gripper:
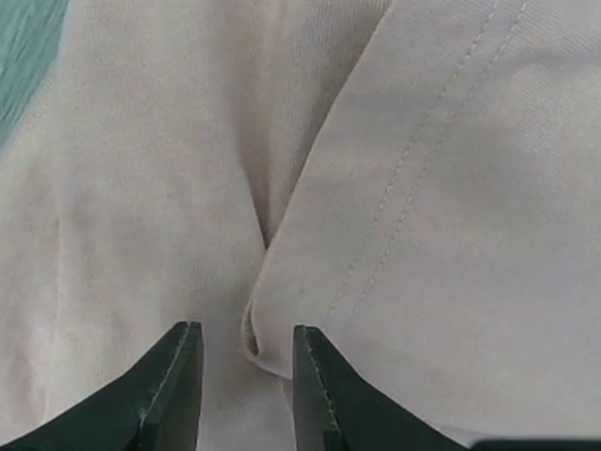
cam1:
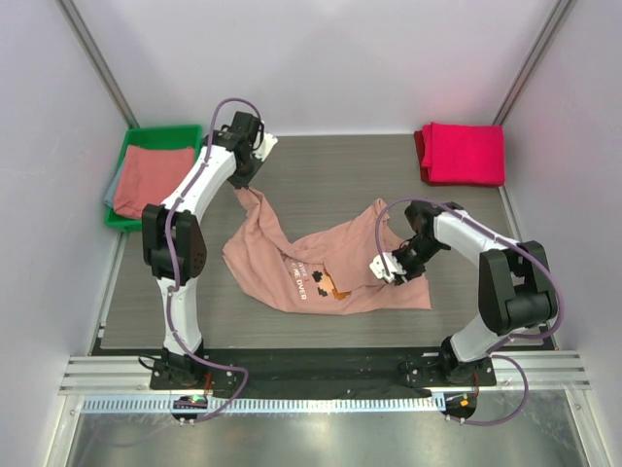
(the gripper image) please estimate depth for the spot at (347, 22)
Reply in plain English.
Estimated at 15.8 cm.
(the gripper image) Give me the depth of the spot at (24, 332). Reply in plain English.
Approximately 17.0 cm.
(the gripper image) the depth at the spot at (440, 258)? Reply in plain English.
It's roughly 16.7 cm from the lens.
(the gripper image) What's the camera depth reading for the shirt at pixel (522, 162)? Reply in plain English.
The camera is 16.2 cm from the shirt at pixel (522, 162).
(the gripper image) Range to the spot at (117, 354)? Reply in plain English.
Roughly 16.9 cm from the viewpoint.
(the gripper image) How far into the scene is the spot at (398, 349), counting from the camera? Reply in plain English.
Around 17.3 cm.
